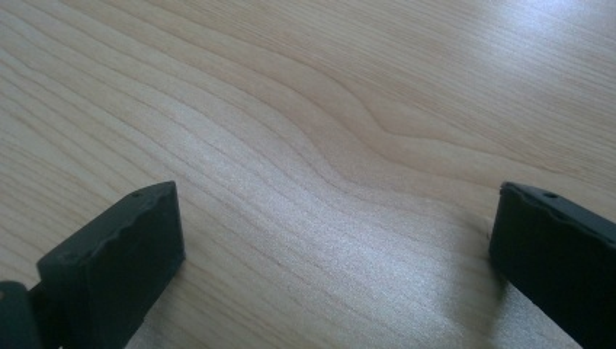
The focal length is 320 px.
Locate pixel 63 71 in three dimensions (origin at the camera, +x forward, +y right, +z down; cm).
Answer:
(13.0, -10.2, -4.2)

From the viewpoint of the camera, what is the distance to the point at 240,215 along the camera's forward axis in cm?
10.3

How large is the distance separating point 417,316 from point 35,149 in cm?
14.2

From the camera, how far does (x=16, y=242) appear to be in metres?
0.100

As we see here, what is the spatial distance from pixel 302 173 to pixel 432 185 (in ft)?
0.146

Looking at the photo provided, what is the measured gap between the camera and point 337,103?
4.82 inches

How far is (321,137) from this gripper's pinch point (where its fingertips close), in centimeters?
2.1

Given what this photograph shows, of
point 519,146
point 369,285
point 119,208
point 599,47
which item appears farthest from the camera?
point 599,47

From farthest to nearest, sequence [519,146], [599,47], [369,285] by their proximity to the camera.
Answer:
[599,47]
[519,146]
[369,285]

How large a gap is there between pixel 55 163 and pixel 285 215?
8.5 cm

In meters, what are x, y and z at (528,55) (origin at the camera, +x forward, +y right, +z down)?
(0.133, 0.094, -0.050)

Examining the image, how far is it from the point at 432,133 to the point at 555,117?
0.049 m

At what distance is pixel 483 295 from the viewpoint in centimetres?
9.3

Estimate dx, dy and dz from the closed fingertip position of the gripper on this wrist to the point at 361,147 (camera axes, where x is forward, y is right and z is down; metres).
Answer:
(0.001, 0.010, -0.016)

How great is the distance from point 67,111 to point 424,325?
147 mm

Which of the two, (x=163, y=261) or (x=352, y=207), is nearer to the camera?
(x=163, y=261)

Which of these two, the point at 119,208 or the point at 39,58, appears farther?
the point at 39,58

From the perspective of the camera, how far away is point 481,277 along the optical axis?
0.096 metres

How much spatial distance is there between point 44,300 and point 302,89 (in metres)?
0.101

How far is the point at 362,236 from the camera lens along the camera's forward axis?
100 millimetres

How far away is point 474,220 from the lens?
0.338 feet

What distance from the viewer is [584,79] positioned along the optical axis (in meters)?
0.127

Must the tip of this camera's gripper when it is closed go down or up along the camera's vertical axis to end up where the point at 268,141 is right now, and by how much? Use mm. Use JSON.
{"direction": "up", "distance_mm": 18}

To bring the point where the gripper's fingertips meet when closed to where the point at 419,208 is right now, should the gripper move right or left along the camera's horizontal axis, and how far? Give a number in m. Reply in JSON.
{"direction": "right", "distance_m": 0.028}

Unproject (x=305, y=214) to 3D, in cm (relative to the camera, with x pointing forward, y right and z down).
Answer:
(10.3, -0.1, 1.3)

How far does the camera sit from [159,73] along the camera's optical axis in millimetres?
130
